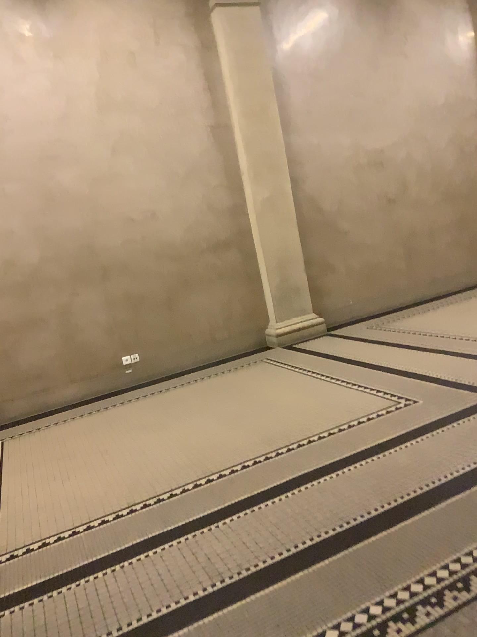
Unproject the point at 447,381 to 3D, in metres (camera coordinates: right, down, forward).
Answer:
(1.63, 0.54, 4.11)

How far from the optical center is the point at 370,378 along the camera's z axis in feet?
15.0

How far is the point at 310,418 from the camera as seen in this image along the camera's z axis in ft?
12.7

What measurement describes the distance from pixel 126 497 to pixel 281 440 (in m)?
1.07

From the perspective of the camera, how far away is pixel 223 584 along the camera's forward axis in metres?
2.15

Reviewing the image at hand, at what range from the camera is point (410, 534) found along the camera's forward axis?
88.7 inches

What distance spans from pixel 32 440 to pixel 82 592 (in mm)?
2568

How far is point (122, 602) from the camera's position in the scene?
2.16 meters

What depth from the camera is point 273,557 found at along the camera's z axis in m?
2.27

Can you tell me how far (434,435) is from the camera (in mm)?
3148

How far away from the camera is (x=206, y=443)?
12.4 ft

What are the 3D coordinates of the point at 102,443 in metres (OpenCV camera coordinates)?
(-1.07, 1.04, 4.17)

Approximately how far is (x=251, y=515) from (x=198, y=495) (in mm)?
440

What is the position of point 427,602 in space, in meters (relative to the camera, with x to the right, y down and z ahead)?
(0.67, 1.02, 1.85)

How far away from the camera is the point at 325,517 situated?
2.49 m

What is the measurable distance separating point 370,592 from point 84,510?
1.78 meters
